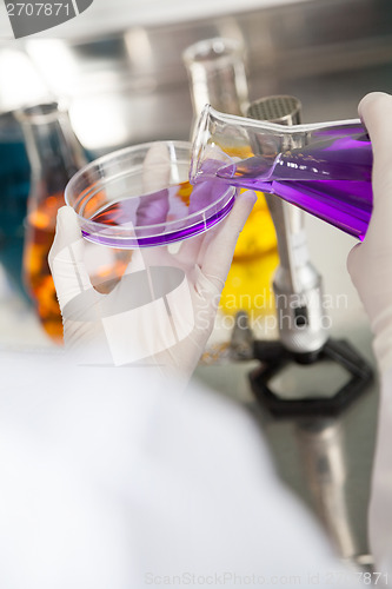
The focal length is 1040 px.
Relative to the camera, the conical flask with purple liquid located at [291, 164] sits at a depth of 473 millimetres.
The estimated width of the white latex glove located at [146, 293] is 115 millimetres.
